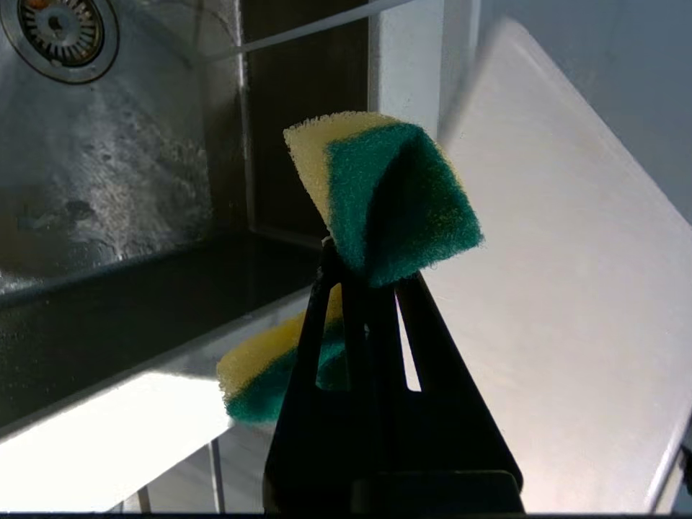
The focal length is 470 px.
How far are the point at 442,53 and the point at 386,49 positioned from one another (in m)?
0.149

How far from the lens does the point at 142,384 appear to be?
35.9 centimetres

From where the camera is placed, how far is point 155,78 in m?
0.558

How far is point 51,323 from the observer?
0.419m

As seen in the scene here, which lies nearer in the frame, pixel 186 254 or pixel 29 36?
pixel 29 36

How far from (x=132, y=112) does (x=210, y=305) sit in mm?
255

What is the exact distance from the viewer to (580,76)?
0.595 metres

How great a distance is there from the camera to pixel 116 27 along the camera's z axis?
51.5cm

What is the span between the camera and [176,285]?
508 millimetres

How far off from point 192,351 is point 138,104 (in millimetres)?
323

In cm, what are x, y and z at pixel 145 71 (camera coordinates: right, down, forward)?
(-23.6, -22.2, 54.7)

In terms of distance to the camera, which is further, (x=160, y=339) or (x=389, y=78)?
(x=389, y=78)

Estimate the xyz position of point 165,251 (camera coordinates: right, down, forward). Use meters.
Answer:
(-0.228, -0.009, 0.584)

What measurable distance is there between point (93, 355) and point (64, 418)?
70 mm

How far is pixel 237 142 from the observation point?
26.00 inches

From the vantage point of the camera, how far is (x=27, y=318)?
1.392 ft

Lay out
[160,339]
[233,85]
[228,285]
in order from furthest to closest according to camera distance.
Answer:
[233,85] → [228,285] → [160,339]

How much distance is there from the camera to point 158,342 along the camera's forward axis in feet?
1.303

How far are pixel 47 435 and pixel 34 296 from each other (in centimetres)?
21.0

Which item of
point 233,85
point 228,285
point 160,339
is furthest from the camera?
point 233,85

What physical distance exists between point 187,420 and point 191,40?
461 millimetres

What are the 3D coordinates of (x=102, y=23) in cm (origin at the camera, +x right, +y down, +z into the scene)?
(-26.5, -25.6, 50.1)

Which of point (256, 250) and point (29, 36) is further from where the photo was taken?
point (256, 250)
